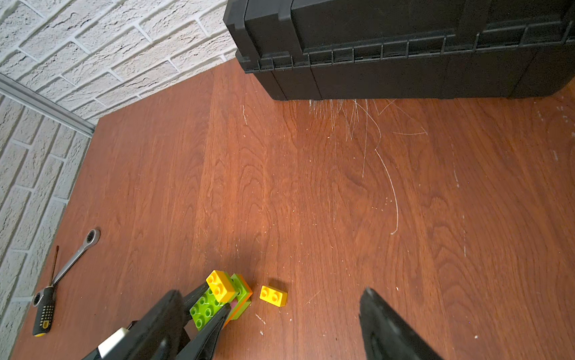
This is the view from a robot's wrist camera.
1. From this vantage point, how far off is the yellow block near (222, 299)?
Estimated at 28.0 centimetres.
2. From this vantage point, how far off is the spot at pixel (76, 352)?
Estimated at 42.2 centimetres.
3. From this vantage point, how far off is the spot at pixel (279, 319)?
Estimated at 30.8 centimetres.
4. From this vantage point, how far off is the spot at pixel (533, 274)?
Estimated at 24.0 centimetres.
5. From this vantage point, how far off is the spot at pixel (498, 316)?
Estimated at 23.8 centimetres.
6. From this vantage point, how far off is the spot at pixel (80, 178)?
Estimated at 64.1 centimetres.
